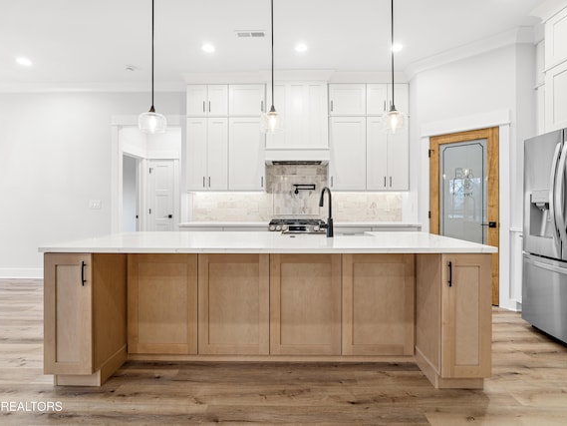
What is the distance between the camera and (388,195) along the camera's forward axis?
5486 millimetres

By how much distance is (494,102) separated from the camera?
13.9 ft

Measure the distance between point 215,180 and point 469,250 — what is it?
12.6 feet

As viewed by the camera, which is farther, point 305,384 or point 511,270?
point 511,270

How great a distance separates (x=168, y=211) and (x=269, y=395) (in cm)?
577

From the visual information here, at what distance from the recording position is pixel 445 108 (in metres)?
4.67

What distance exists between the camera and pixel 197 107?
537 centimetres

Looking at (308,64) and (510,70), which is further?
(308,64)

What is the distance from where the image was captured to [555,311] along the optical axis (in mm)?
3008

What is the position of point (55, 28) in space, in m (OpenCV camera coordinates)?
(-2.44, -1.97, 4.09)

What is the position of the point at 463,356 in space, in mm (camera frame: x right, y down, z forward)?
(1073, 853, 2231)

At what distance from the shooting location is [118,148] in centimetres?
578

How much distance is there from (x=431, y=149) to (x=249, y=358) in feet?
11.6

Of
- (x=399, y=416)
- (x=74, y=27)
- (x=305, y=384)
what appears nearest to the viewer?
(x=399, y=416)

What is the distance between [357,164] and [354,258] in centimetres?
287

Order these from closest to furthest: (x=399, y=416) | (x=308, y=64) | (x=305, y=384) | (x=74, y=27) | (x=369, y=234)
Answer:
(x=399, y=416) < (x=305, y=384) < (x=369, y=234) < (x=74, y=27) < (x=308, y=64)

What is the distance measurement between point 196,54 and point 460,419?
4.56 meters

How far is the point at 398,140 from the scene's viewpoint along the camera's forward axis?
5.20 meters

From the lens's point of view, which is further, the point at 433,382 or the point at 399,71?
the point at 399,71

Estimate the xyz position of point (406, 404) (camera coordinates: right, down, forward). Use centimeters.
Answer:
(69, 107, 211)

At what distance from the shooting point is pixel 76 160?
5822 millimetres

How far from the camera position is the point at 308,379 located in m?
2.42

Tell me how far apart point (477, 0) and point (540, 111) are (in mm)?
1375
